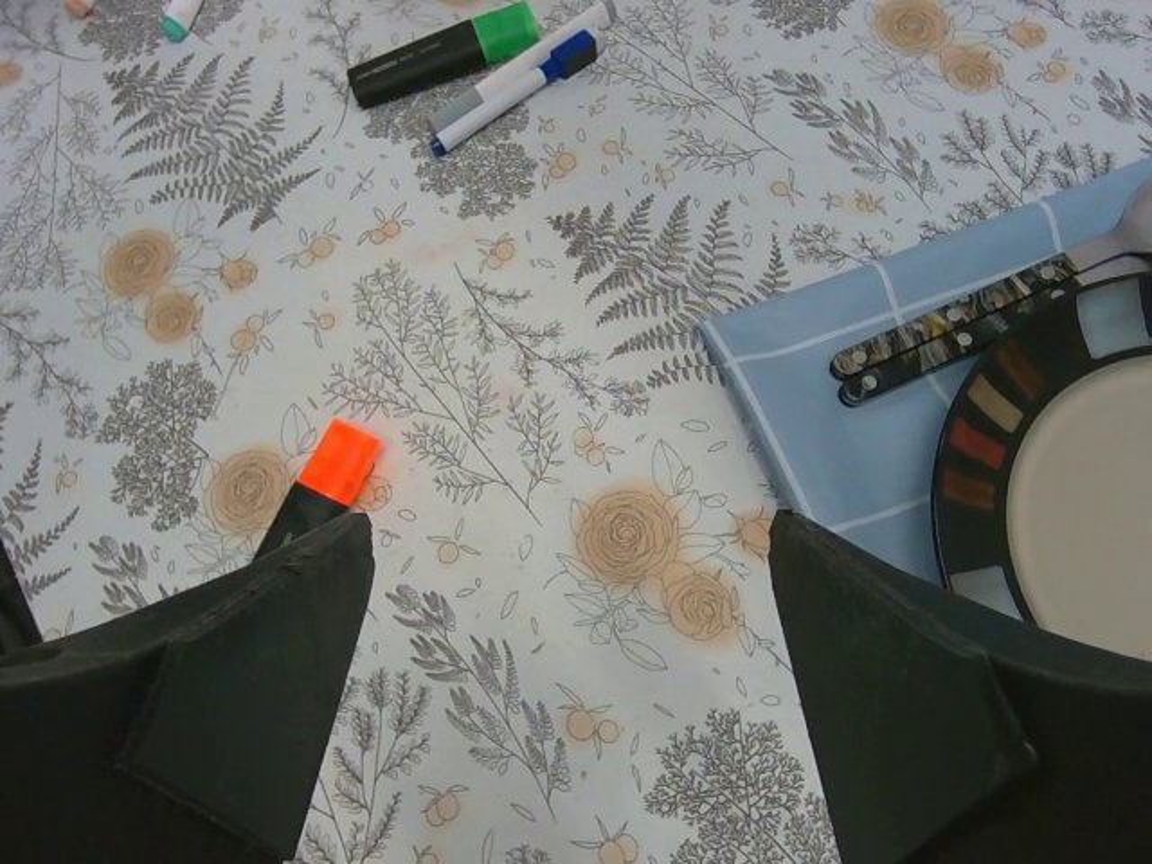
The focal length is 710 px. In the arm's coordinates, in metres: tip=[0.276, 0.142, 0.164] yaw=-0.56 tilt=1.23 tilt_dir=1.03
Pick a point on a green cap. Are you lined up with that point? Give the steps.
Green cap: at (506, 31)
Where the gripper would land, going straight down: (599, 613)
Gap right in the image ≈ -0.045 m
Gap up in the image ≈ 0.298 m
Image right, in the arm's axes = (cos(yaw), sin(yaw)) = (cos(-0.56), sin(-0.56)) = (0.847, -0.531)
Image up, in the arm's axes = (-sin(yaw), cos(yaw)) = (0.531, 0.847)
Move = gap right × image right + gap up × image up = -0.045 × (0.847, -0.531) + 0.298 × (0.531, 0.847) = (0.120, 0.276) m
Goal = tip + move = (0.276, 0.142) + (0.120, 0.276) = (0.396, 0.418) m
Distance to move = √(0.120² + 0.276²) = 0.301 m
Lined up (within 0.02 m)? 0.301 ≥ 0.02, so no
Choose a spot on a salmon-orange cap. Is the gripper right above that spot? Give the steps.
Salmon-orange cap: at (337, 468)
Where the gripper would land, going straight down: (599, 613)
Gap right in the image ≈ -0.111 m
Gap up in the image ≈ 0.059 m
Image right, in the arm's axes = (cos(yaw), sin(yaw)) = (cos(-0.56), sin(-0.56)) = (0.847, -0.531)
Image up, in the arm's axes = (-sin(yaw), cos(yaw)) = (0.531, 0.847)
Move = gap right × image right + gap up × image up = -0.111 × (0.847, -0.531) + 0.059 × (0.531, 0.847) = (-0.063, 0.109) m
Goal = tip + move = (0.276, 0.142) + (-0.063, 0.109) = (0.213, 0.251) m
Distance to move = √((-0.063)² + 0.109²) = 0.126 m
Lined up (within 0.02 m)? 0.126 ≥ 0.02, so no
